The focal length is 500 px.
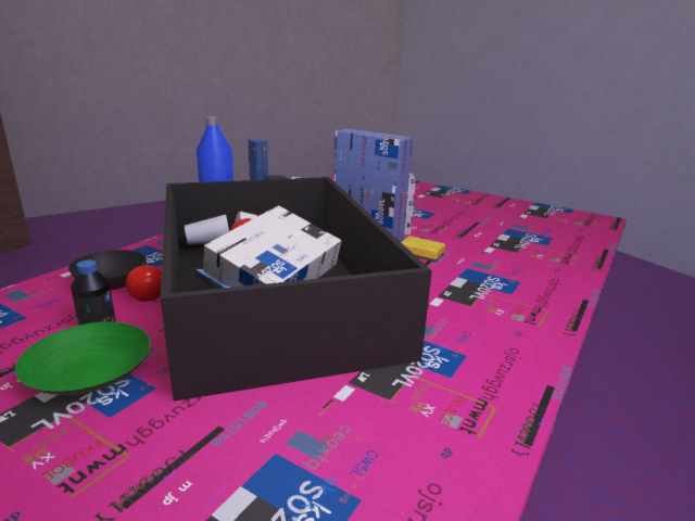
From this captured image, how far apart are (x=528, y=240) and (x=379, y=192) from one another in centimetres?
46.6

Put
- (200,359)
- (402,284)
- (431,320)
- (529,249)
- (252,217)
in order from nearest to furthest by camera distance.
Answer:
(200,359), (402,284), (431,320), (252,217), (529,249)

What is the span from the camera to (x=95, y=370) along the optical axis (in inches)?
30.85

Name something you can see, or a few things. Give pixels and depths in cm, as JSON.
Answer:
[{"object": "bottle", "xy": [91, 294], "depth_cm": 85.1}, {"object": "sponge", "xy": [425, 248], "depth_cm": 124.8}, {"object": "box", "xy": [376, 174], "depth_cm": 125.6}, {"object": "cup", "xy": [206, 230], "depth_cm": 115.3}]

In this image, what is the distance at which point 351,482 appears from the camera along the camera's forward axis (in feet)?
1.99

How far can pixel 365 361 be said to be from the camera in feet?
2.66

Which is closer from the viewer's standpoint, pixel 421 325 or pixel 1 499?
pixel 1 499

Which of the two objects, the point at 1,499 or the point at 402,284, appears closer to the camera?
the point at 1,499

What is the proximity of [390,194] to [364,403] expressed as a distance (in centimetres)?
64.0

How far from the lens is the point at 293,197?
1280mm

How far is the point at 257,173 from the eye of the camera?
5.005ft

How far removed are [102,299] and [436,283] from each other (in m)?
0.68

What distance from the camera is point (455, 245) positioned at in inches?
53.09

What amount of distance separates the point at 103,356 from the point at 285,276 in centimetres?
32.8

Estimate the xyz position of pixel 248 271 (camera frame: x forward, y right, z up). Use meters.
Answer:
(0.796, -0.159, -0.018)

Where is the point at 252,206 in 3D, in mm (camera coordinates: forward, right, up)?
(1257, -240, 136)

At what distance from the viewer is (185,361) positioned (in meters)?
0.71

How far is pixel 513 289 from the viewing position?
1116 mm
